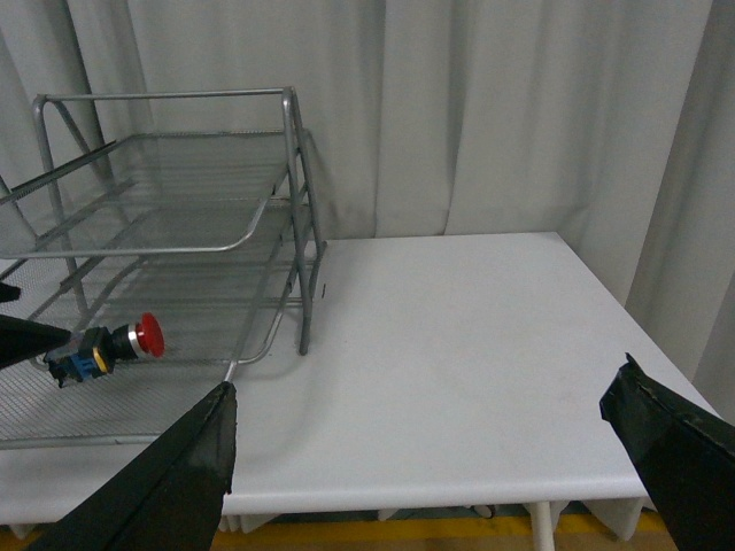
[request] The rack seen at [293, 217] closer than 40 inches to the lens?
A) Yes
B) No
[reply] A) Yes
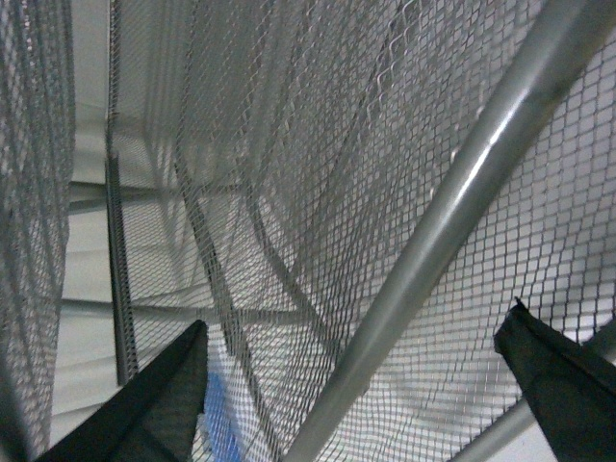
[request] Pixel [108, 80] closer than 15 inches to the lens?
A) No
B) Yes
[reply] B) Yes
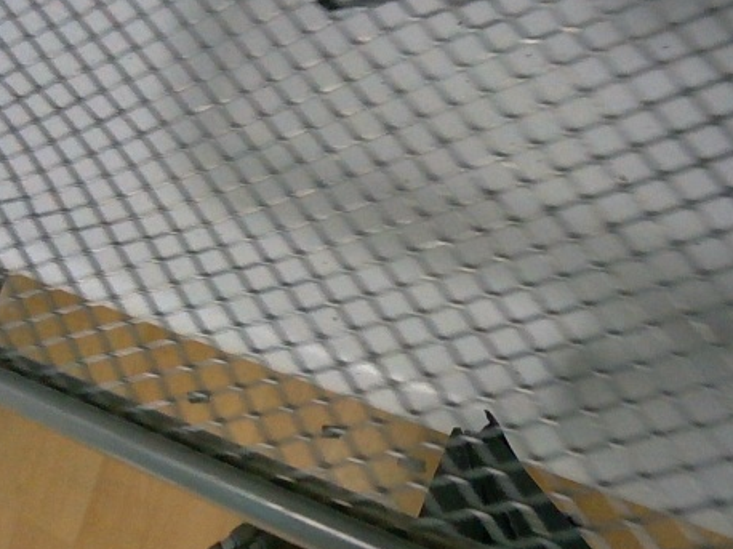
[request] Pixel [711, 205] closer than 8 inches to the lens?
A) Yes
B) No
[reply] A) Yes
